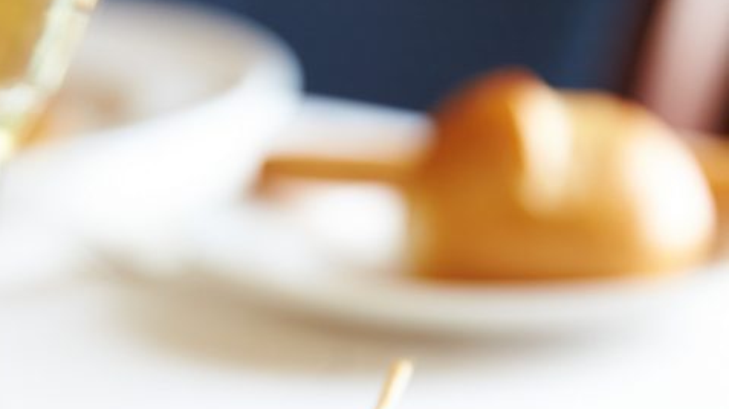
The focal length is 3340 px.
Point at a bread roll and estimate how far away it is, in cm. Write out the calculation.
Pixel: (552, 188)
Edge pixels: (410, 176), (712, 199)
Span in the image = sqrt((712 - 410)^2 + (199 - 176)^2) = 303 px
Physical span ≈ 7.5 cm
Depth = focal length * physical span / span in the image = 3340 * 7.5 / 303 = 82.7 cm
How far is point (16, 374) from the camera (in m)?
0.827
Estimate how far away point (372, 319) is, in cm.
81.5
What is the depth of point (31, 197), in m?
0.943
